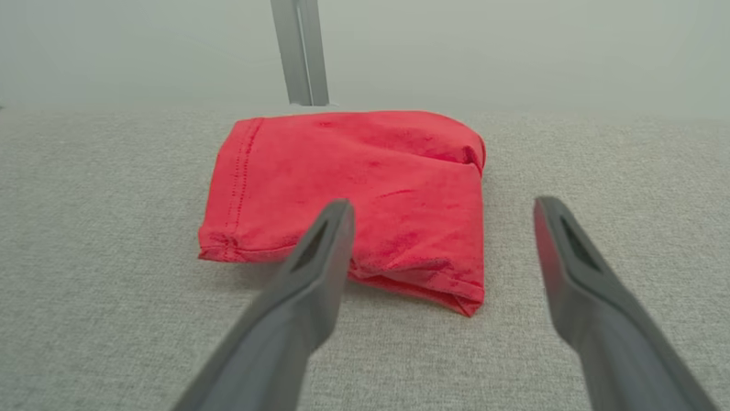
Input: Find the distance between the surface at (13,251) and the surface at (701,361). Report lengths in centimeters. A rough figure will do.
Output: 40
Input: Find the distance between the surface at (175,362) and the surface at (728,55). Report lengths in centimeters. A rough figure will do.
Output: 83
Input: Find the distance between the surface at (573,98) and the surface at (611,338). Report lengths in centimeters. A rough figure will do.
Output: 75
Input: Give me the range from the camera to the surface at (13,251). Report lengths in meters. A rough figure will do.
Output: 0.31
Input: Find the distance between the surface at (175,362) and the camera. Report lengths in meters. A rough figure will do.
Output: 0.23
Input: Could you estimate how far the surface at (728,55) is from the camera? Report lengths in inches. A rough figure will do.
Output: 25
